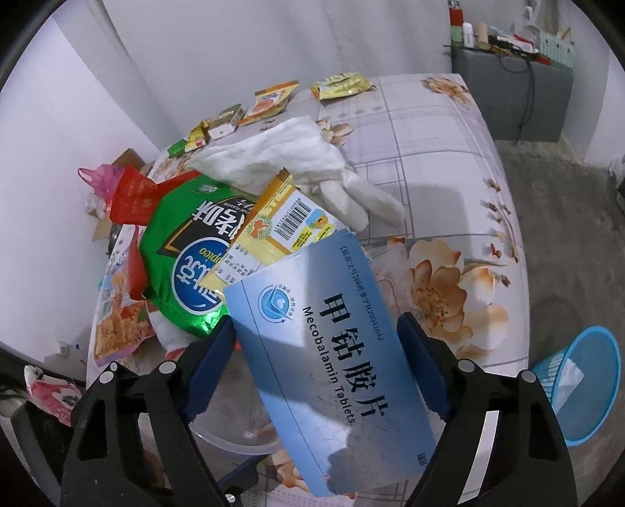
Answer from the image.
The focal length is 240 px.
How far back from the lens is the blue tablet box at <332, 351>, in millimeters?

I'd estimate 92 mm.

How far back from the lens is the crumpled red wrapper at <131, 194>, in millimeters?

I'd estimate 178 mm.

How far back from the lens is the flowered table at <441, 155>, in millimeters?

I'd estimate 191 mm.

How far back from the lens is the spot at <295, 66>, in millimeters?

I'd estimate 716 mm.

